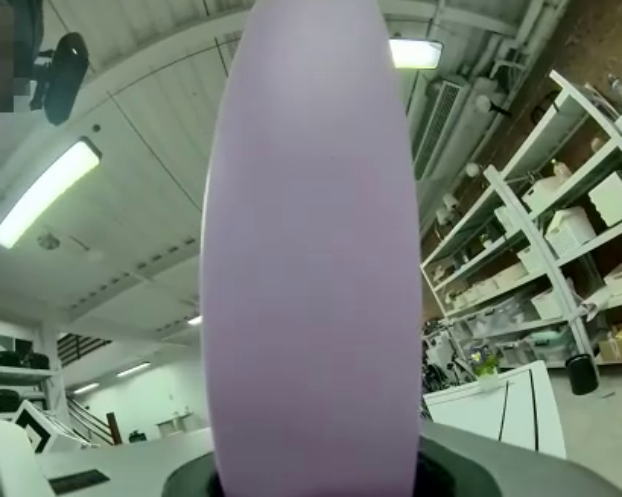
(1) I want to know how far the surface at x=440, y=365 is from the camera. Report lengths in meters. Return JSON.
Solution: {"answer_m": 3.0}
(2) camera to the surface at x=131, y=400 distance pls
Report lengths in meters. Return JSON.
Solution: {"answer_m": 4.4}
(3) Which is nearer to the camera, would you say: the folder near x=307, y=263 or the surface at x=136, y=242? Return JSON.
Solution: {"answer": "folder near x=307, y=263"}
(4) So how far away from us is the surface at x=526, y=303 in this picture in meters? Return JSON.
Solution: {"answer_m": 1.7}
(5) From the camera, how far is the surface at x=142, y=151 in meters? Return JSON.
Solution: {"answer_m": 1.7}
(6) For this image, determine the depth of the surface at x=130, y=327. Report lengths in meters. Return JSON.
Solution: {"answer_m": 3.9}
